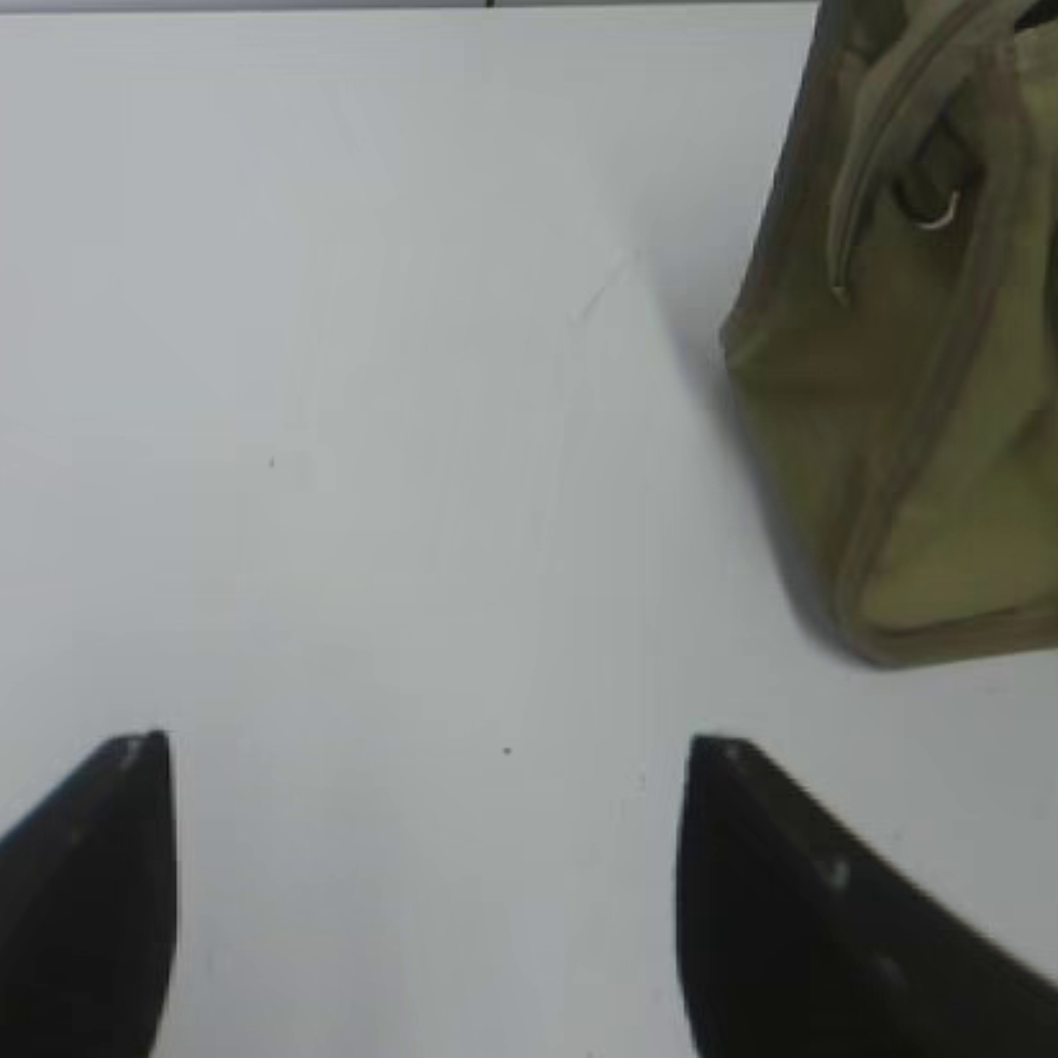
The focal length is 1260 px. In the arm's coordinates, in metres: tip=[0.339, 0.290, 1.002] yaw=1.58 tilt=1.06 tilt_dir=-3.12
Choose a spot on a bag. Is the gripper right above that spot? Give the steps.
Bag: pixel (1015, 354)
Spot straight below the gripper: below the picture
Offset right in the picture ~ 0.158 m
Offset up in the picture ~ 0.191 m
Picture right, in the arm's axes = (cos(yaw), sin(yaw)) = (cos(1.58), sin(1.58)) = (-0.009, 1.000)
Picture up, in the arm's axes = (-sin(yaw), cos(yaw)) = (-1.000, -0.009)
Move = offset right * picture right + offset up * picture up = 0.158 * (-0.009, 1.000) + 0.191 * (-1.000, -0.009) = (-0.192, 0.156) m
Target = tip + move = (0.339, 0.290) + (-0.192, 0.156) = (0.147, 0.446) m
Distance to move = sqrt((-0.192)**2 + 0.156**2) = 0.247 m
Lined up (within 0.02 m)? 0.247 >= 0.02, so no
